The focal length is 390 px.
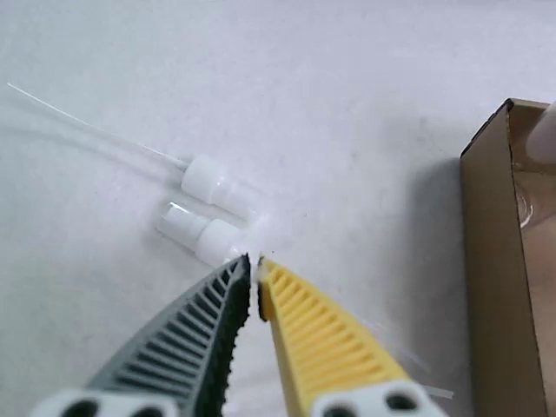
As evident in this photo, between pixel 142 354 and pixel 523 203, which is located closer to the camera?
pixel 142 354

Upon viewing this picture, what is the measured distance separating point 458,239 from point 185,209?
155 mm

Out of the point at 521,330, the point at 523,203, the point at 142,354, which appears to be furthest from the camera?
the point at 523,203

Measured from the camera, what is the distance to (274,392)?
0.598ft

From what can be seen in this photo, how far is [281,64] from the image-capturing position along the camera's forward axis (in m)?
0.282

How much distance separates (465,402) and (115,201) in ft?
0.684

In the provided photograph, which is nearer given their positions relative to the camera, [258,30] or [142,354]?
[142,354]

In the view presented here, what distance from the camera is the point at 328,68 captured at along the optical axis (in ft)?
0.917

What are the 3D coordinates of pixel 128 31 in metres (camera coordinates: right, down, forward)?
(-0.113, -0.136, 0.296)

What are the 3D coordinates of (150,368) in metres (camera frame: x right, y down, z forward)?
(-0.028, 0.034, 0.086)

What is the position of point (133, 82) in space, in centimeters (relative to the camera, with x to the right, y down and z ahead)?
(-10.0, -9.0, 27.2)

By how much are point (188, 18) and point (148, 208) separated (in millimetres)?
167

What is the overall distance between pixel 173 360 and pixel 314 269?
5.02 inches

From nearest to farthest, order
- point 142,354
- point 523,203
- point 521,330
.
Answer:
point 142,354 → point 521,330 → point 523,203

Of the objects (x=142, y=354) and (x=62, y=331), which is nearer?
(x=142, y=354)

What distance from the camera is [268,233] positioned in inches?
8.62

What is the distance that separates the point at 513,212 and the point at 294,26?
20.8 centimetres

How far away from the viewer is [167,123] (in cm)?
25.4

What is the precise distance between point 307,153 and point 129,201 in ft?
0.360

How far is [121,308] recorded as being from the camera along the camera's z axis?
7.77 inches

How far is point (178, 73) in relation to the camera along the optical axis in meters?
0.277

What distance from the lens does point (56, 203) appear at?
225 mm

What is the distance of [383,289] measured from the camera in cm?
20.7
